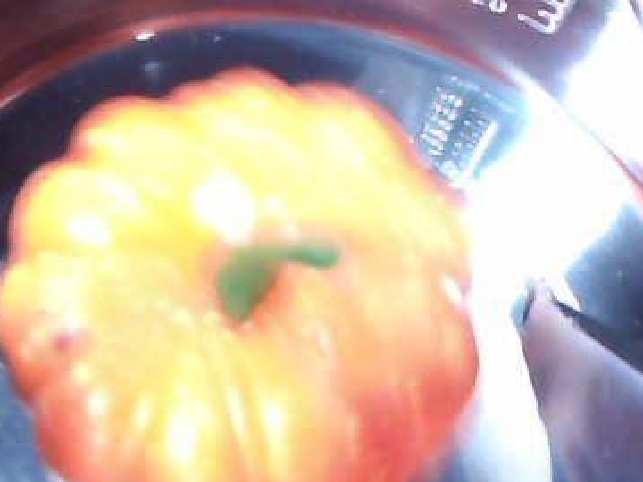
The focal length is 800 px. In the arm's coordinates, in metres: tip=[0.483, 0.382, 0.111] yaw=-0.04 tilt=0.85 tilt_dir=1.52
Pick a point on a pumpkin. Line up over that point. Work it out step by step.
Pumpkin: at (233, 325)
Where the gripper would land: (243, 309)
Offset right in the picture ≈ -0.002 m
Offset up in the picture ≈ -0.008 m
Picture right, in the arm's axes = (cos(yaw), sin(yaw)) = (cos(-0.04), sin(-0.04)) = (0.999, -0.040)
Picture up, in the arm's axes = (-sin(yaw), cos(yaw)) = (0.040, 0.999)
Move = offset right × picture right + offset up × picture up = -0.002 × (0.999, -0.040) + (-0.008) × (0.040, 0.999) = (-0.002, -0.008) m
Goal = tip + move = (0.483, 0.382) + (-0.002, -0.008) = (0.481, 0.374) m
Length of the move = √((-0.002)² + (-0.008)²) = 0.008 m
Lined up to begin with (within 0.02 m)? 0.008 < 0.02, so yes
